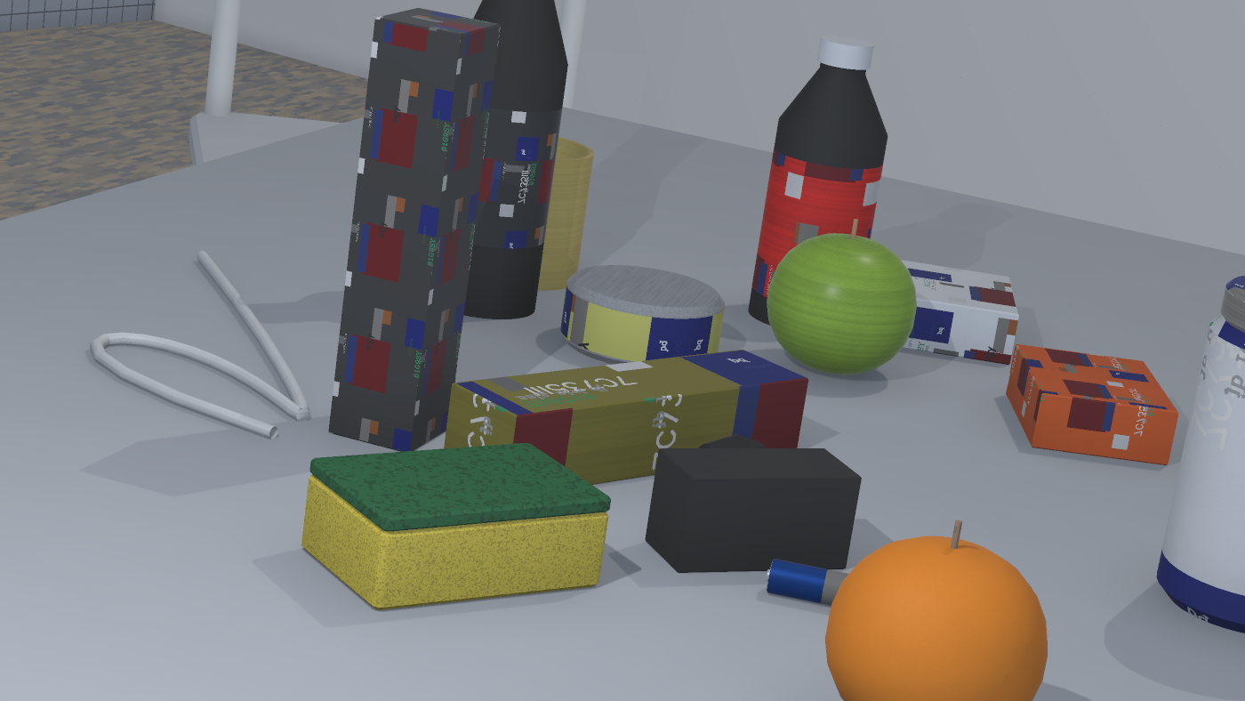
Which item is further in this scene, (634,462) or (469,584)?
(634,462)

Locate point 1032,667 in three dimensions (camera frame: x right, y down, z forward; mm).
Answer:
(144, 112, 901)

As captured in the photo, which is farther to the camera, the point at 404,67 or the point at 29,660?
the point at 404,67

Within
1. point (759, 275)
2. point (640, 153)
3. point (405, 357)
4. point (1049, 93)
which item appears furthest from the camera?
point (1049, 93)

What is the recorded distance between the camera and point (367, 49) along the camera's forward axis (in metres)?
5.475

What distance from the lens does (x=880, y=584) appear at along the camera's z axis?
0.902m

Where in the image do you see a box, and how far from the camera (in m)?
[413,226], 1.126 m

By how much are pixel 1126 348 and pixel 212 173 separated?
57.5 centimetres

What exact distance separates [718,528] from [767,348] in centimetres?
35.5

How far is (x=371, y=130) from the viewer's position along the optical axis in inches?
44.20

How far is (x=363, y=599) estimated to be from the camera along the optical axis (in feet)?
3.230

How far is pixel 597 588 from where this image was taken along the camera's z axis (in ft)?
3.375

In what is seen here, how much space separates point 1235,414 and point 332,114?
414.5 centimetres

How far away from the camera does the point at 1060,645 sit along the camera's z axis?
1040 mm

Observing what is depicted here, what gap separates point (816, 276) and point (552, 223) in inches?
7.03

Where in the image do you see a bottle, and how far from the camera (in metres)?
[822, 161], 1.415 metres

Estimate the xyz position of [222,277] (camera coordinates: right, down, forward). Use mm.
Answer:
(-213, -39, 1363)

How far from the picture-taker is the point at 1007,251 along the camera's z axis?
5.613ft

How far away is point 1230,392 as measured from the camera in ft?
3.488
